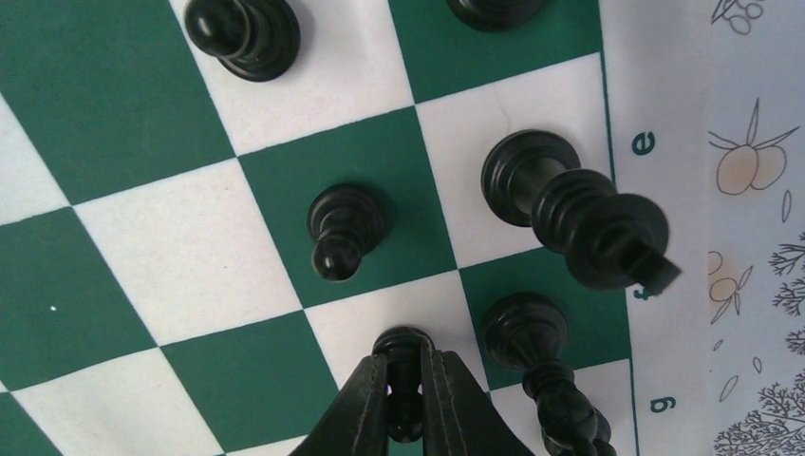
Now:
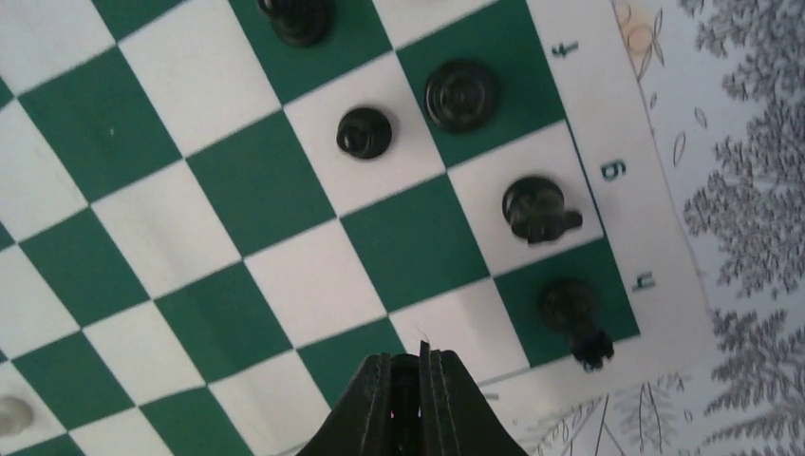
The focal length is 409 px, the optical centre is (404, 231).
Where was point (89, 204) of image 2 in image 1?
[10, 392]
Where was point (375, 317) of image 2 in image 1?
out of view
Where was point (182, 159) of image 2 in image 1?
[157, 348]
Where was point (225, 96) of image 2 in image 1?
[226, 287]
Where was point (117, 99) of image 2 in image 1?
[65, 272]
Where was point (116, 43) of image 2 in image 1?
[71, 206]
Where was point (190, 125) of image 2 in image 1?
[172, 313]
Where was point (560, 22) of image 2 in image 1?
hidden
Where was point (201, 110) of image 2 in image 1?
[190, 298]
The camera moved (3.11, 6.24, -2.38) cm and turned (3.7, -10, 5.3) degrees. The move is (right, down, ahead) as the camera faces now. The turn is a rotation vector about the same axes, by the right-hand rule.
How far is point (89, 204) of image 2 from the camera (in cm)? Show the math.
Same point in image 1: (10, 392)
Lens distortion: small
Without the rotation = (10, 392) rotated by (-3.7, 10, -5.3) degrees = (135, 429)
Shift in y = 429 − 204 = 225 px
Pixels from centre = 429 − 231 = 198 px
Depth = (focal length × move down − pixels from centre × move ahead) / shift = (409 × 6.24 − 198 × (-2.38)) / 225 = (2552.16 − (-471.24)) / 225 = 3023.4 / 225 = 13.4 cm
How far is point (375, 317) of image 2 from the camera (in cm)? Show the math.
Same point in image 1: out of view, so can't triangulate
Depth ≈ 13.9 cm
